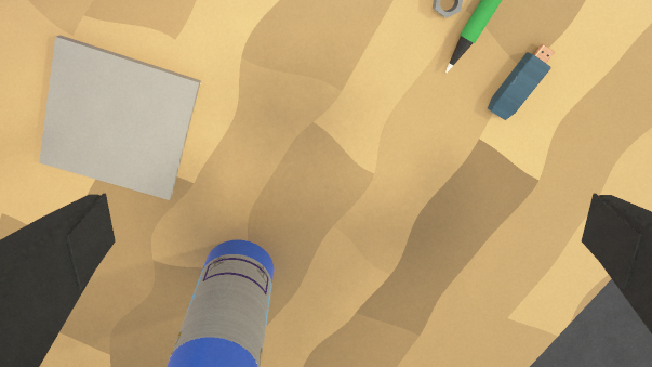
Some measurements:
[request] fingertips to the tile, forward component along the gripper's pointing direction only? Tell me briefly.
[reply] 15.3 cm in the pointing direction.
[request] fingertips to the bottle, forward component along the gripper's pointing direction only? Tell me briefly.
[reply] 8.4 cm in the pointing direction.
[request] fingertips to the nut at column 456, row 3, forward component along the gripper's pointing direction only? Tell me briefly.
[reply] 15.3 cm in the pointing direction.
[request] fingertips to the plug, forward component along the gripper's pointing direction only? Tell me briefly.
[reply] 15.0 cm in the pointing direction.
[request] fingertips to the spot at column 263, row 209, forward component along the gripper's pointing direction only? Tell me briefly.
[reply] 15.7 cm in the pointing direction.
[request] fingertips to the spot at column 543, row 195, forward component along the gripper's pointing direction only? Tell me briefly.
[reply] 15.8 cm in the pointing direction.
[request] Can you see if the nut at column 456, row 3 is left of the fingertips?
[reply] No.
